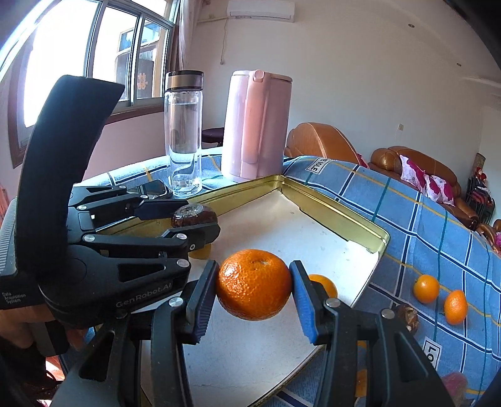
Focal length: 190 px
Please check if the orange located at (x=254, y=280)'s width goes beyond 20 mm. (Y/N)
Y
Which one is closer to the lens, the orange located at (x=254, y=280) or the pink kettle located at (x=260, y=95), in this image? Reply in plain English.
Depth-wise, of the orange located at (x=254, y=280) and the pink kettle located at (x=260, y=95), the nearer is the orange.
